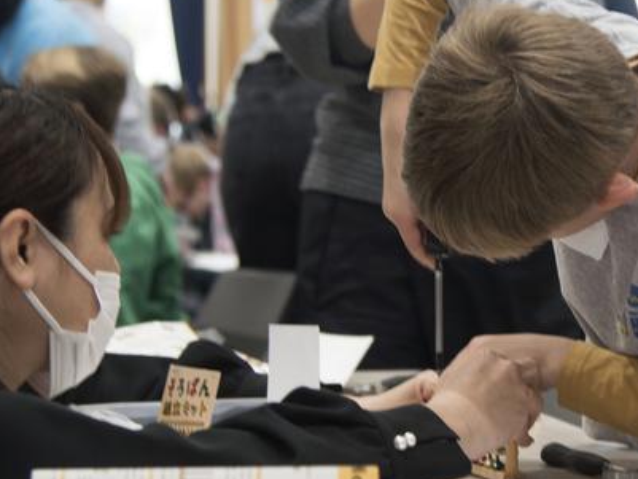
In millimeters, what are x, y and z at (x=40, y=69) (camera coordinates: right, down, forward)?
(-596, -365, 3291)

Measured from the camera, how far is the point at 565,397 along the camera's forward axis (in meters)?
1.56

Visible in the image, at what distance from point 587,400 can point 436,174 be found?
1.06ft

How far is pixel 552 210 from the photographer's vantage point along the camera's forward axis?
1.39 m

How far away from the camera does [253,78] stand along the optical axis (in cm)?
332

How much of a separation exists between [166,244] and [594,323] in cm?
233

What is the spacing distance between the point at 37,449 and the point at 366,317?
1.18 m

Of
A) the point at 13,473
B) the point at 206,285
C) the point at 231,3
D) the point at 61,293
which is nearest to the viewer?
the point at 13,473

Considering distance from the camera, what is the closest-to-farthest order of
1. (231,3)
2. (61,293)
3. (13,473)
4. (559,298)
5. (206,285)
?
1. (13,473)
2. (61,293)
3. (559,298)
4. (206,285)
5. (231,3)

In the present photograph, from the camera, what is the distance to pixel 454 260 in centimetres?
222

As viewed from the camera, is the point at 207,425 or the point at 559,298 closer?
the point at 207,425

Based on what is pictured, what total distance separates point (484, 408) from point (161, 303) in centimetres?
254

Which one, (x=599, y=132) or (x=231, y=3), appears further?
(x=231, y=3)

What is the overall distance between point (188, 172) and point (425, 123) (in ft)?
18.0

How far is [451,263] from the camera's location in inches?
87.8

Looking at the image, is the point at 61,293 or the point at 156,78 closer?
the point at 61,293

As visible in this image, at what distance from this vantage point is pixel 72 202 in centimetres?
153

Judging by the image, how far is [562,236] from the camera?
1479mm

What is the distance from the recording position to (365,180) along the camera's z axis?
2320 millimetres

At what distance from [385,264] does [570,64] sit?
97cm

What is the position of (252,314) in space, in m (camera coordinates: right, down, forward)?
(-0.15, 0.16, 3.28)

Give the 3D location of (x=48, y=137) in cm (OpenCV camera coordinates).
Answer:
(-27, -10, 150)

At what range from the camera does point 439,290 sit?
2173 mm
